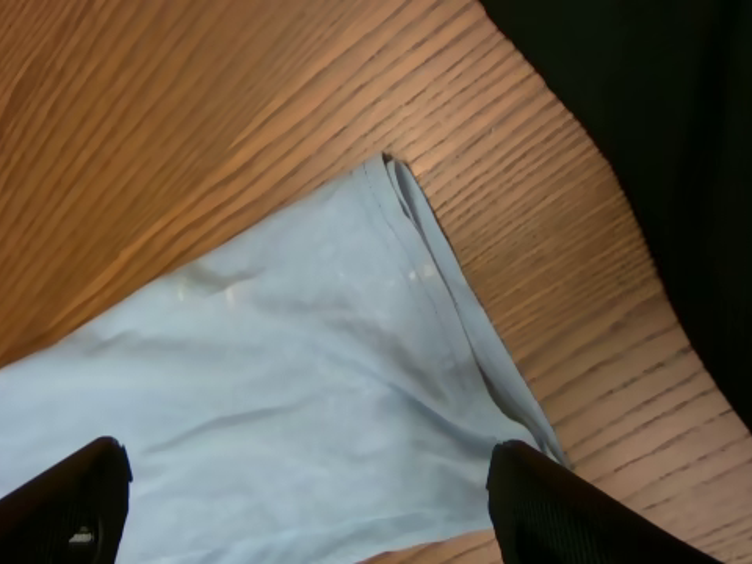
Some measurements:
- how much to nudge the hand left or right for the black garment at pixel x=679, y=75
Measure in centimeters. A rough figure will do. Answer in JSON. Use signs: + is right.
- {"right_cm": 14}
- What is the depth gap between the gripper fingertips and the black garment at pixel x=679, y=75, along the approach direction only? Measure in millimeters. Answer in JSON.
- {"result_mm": 130}
